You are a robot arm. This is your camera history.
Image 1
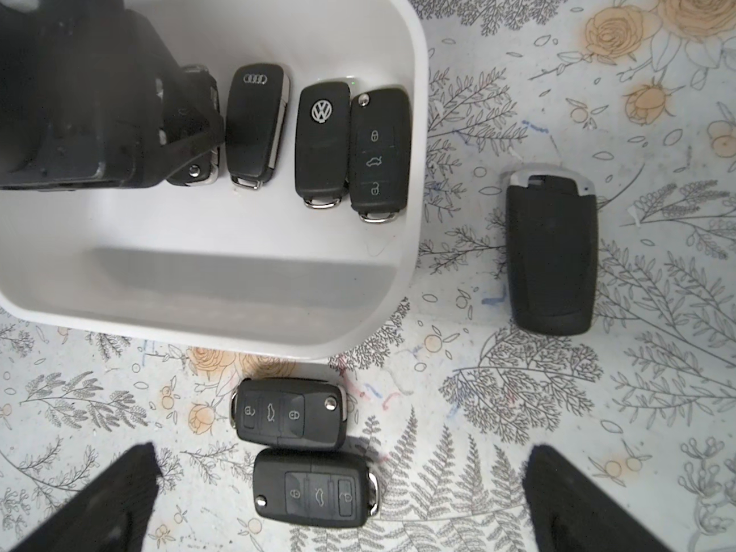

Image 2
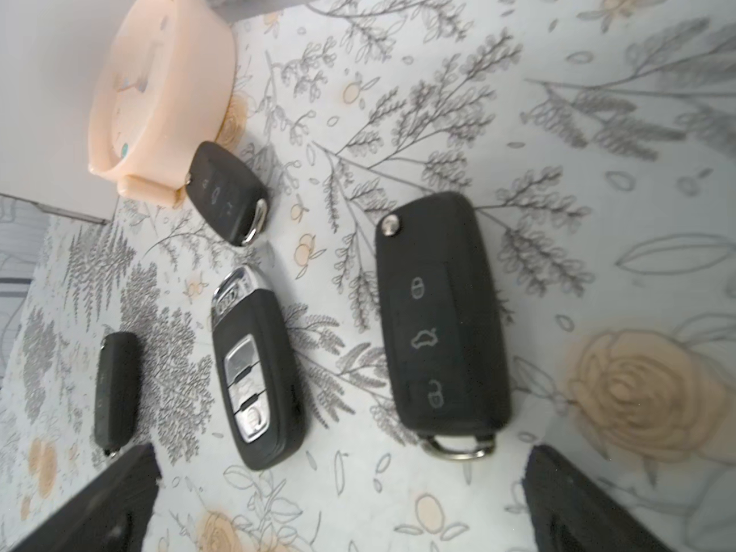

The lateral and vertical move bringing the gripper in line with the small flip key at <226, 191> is 5.6cm to the left and 2.8cm up.
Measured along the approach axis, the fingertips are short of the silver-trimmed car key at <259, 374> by 5.1cm.
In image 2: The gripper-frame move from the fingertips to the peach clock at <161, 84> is 10.1cm to the left, 7.0cm up and 16.3cm forward.
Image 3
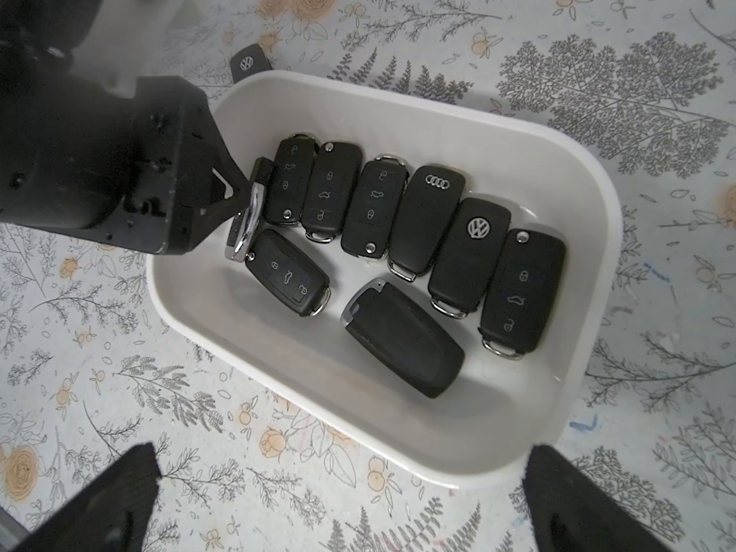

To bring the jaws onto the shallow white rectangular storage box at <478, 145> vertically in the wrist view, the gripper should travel 4.1cm up.
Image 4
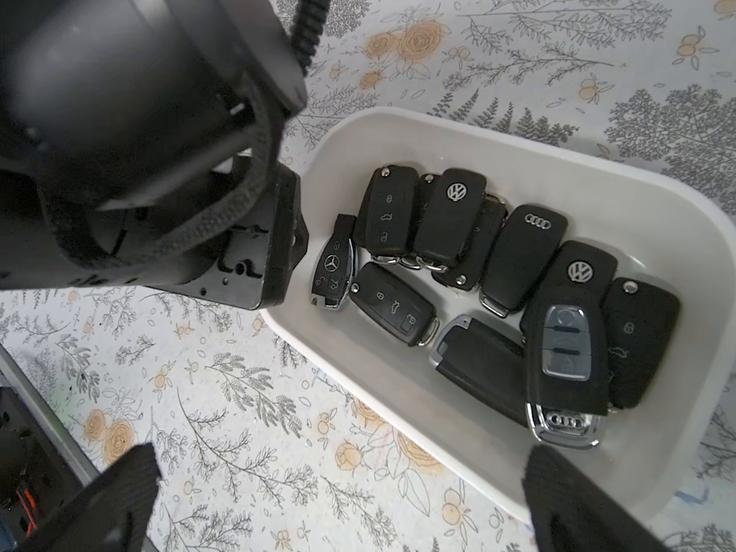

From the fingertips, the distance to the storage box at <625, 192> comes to 19.8cm.
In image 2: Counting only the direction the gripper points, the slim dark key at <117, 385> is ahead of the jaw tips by 10.6cm.
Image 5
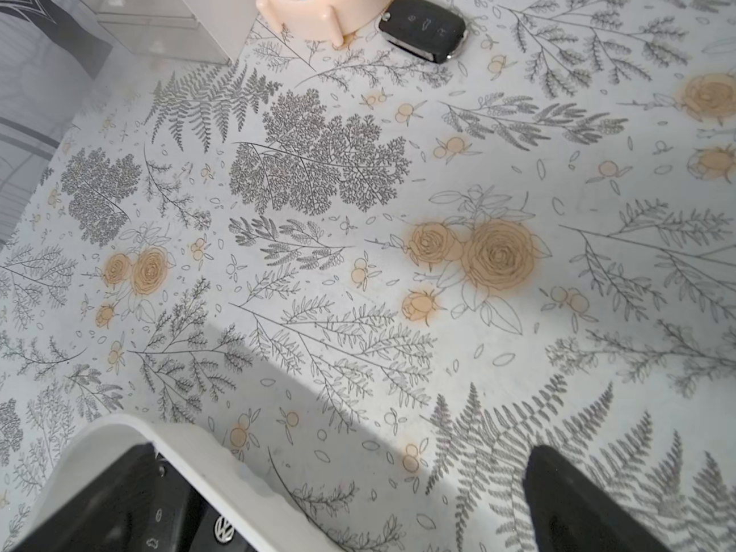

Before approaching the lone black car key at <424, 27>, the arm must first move 5.9cm to the right and 9.9cm up.
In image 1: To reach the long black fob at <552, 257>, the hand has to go right.
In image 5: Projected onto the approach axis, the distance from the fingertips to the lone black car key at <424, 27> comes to 25.4cm.
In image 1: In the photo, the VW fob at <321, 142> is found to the left of the gripper.
